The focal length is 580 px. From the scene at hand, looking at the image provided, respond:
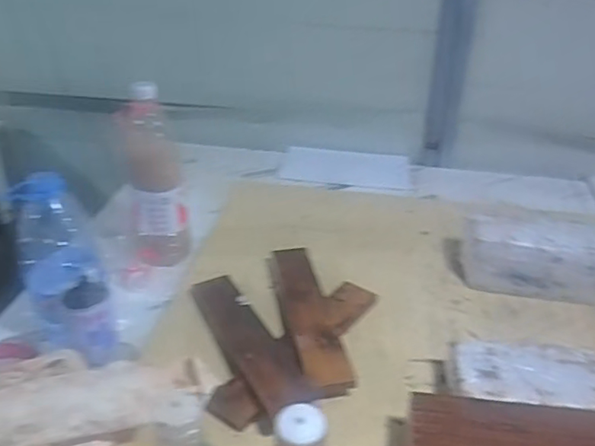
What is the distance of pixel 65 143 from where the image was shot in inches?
58.87

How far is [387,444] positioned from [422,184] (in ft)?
2.490

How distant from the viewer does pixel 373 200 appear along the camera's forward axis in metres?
1.194

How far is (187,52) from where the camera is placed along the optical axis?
1.465 m

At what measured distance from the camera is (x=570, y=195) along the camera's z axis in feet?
4.329

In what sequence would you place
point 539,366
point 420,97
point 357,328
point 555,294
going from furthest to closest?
point 420,97 > point 555,294 > point 357,328 > point 539,366

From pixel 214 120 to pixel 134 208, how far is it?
48.2 centimetres

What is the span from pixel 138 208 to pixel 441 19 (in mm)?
764

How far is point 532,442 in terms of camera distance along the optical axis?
2.034 feet

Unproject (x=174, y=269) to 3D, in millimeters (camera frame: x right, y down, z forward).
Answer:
(-206, 77, 977)

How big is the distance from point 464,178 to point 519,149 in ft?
2.534

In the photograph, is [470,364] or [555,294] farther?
[555,294]

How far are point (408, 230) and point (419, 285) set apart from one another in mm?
177

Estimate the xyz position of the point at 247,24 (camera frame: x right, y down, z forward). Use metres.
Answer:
(-0.122, -0.492, 1.436)

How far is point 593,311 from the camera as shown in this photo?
0.883m

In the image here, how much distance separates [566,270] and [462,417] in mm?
375

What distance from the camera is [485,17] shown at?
220.4 cm

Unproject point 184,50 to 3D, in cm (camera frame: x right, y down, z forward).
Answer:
(-28.3, -43.4, 146.2)

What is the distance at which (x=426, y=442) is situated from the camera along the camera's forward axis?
1.983ft

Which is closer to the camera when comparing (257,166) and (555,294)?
(555,294)

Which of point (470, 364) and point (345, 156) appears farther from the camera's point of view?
point (345, 156)

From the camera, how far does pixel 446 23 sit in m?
1.234

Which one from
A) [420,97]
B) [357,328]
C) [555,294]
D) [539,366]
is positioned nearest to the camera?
[539,366]
